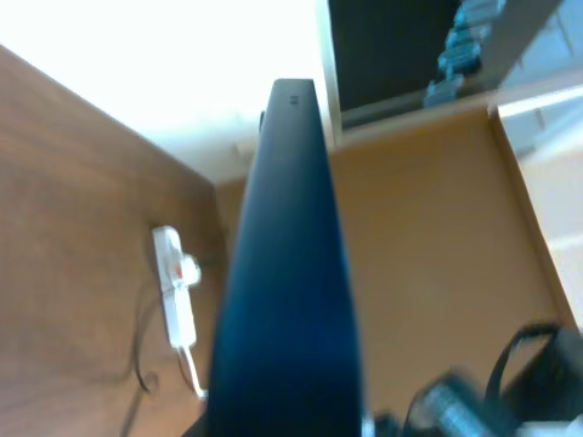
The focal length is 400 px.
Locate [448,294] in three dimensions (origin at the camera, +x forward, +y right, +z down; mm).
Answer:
(972, 390, 189)

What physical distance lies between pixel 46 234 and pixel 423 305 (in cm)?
82.7

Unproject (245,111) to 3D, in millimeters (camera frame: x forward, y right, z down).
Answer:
(748, -86, -203)

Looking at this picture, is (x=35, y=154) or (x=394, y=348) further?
(x=394, y=348)

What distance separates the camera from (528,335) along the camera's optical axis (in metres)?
0.274

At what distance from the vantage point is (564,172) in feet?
5.886

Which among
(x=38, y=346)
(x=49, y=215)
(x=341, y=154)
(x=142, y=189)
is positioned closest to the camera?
(x=38, y=346)

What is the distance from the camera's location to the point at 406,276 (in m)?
0.999

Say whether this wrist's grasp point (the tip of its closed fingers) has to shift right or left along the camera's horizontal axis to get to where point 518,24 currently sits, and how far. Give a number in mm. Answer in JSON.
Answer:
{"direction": "right", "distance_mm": 449}

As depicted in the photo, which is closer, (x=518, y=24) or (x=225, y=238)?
(x=518, y=24)

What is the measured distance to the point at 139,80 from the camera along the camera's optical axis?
1.907ft

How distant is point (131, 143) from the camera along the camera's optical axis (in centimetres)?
71.3

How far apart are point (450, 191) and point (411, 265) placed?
8.67 inches

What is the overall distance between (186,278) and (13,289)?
0.306 m

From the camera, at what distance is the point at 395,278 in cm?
100.3

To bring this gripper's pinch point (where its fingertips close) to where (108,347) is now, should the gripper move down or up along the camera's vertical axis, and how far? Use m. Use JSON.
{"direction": "down", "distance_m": 0.134}

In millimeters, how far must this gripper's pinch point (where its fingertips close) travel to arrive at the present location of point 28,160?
484

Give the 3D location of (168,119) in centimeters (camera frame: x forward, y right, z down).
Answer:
(71.4, -22.3, -17.9)

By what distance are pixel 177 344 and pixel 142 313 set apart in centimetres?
9.6

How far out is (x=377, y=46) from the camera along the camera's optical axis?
728 mm

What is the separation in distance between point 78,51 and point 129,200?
0.242 m

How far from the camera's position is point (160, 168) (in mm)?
812

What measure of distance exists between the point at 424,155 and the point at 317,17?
0.621 m

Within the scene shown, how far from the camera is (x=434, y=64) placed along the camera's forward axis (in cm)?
84.6

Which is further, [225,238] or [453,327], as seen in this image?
[225,238]

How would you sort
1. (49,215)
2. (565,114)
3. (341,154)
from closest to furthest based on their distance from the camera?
(49,215)
(341,154)
(565,114)

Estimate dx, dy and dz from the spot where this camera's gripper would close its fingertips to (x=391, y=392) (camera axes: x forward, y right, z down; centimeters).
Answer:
(85.2, 24.3, 38.8)
